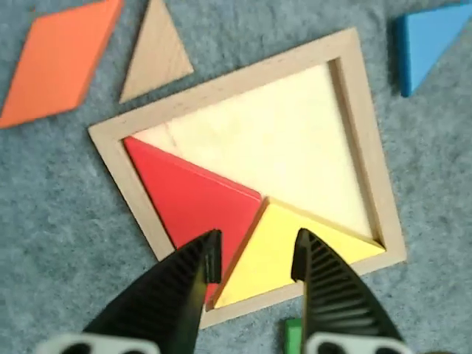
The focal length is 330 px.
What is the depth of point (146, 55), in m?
0.14
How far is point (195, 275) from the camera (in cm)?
10.0
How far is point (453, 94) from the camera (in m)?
0.16
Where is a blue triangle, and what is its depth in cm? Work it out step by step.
Pixel: (431, 37)
Edges: (396, 17), (442, 52)
Apparent size = sqrt((442 - 396)^2 + (52 - 17)^2) = 58 px
True size: about 2.5 cm
Distance = focal length * true size / apparent size = 330 * 2.5 / 58 = 14.2 cm
